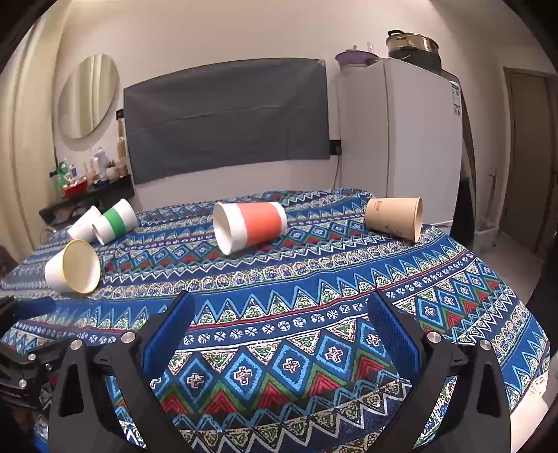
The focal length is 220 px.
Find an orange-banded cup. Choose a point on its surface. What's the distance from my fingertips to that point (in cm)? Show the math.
Where the fingertips would meet: at (280, 291), depth ≈ 12.9 cm
Orange-banded cup: at (241, 225), depth ≈ 26.5 cm
Ahead = object depth − fingertip depth = 26.5 − 12.9 = 13.6 cm
Right of the fingertips ≈ -4.7 cm
Down from the fingertips ≈ -4.5 cm
Distance = √(ahead² + right² + down²) = √(13.6² + (-4.7)² + (-4.5)²) = 15.1 cm
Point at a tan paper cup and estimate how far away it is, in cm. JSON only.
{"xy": [394, 216], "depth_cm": 28.7}
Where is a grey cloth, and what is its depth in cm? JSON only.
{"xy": [227, 114], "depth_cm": 98.5}
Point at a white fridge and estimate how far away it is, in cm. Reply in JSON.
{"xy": [400, 114], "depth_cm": 61.0}
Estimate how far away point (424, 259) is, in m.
0.249
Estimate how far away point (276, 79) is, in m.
0.943
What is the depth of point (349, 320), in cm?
17.5
